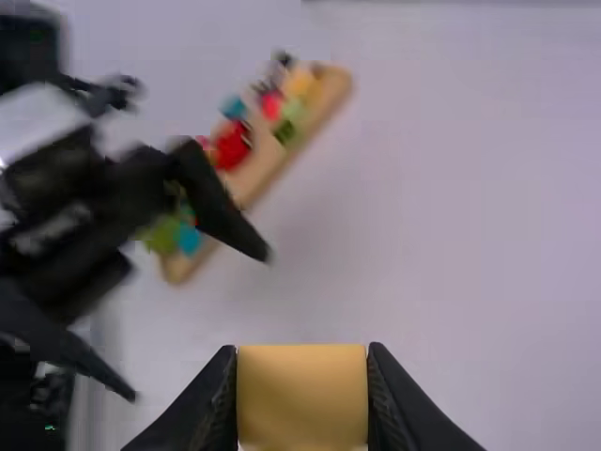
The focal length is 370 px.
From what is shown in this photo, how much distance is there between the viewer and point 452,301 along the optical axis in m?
0.253

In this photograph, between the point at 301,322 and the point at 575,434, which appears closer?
the point at 575,434

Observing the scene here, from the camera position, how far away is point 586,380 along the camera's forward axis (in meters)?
0.187

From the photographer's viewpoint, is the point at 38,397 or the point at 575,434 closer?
the point at 575,434

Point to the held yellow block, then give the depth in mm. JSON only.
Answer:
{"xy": [300, 395], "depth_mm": 84}

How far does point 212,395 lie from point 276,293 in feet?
1.011

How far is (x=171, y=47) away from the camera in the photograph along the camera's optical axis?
0.709m

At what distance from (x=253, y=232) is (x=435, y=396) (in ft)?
0.503

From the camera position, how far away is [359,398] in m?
0.083

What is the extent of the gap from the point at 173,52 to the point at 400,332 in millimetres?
694

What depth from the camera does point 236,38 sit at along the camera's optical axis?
0.751 m

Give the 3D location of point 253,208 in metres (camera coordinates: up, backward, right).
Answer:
(0.028, -0.483, -0.064)

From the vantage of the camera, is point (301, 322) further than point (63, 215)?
Yes

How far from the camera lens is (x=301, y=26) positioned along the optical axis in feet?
2.277

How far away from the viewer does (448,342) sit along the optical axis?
241 mm

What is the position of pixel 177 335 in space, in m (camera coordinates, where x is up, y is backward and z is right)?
(-0.131, -0.454, -0.154)

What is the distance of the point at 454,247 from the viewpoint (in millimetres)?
271

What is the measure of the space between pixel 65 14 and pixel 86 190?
0.623 m
